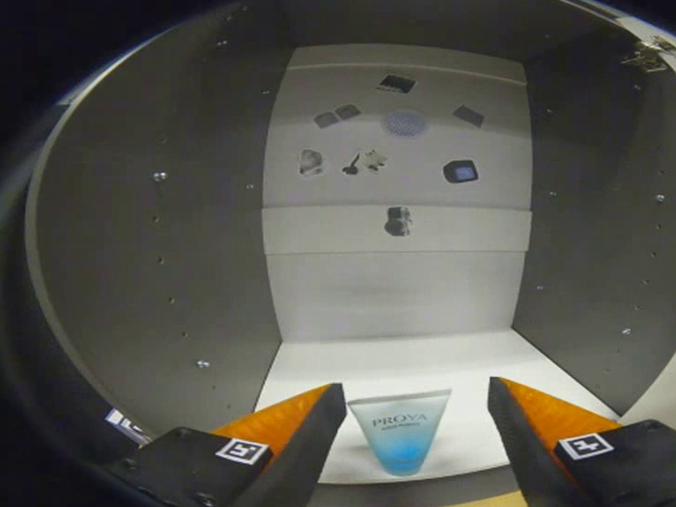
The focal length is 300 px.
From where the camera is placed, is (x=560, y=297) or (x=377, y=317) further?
(x=377, y=317)

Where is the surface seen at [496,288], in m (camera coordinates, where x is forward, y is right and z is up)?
(0.398, 0.228, -0.057)

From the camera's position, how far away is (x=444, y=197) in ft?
1.240

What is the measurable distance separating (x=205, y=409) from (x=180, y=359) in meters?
0.052

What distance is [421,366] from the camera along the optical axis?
1.098 ft

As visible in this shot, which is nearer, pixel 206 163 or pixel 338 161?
pixel 206 163

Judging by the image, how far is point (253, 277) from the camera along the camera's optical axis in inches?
13.77

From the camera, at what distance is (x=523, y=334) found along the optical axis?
0.379 meters

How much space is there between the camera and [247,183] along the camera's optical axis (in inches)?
12.96

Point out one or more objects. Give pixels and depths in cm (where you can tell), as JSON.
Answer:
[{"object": "small translucent tube", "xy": [400, 433]}, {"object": "white back panel", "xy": [395, 170], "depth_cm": 37.7}]

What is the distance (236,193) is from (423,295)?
28.4 centimetres

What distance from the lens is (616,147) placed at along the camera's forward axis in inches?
7.32

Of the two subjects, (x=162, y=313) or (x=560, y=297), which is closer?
(x=162, y=313)

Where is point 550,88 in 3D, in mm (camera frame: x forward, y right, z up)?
(279, 257, 272)

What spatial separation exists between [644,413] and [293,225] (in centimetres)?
45.7

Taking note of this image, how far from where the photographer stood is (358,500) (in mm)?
155

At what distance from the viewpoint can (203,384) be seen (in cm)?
19.8

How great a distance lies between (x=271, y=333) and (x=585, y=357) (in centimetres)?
39.1
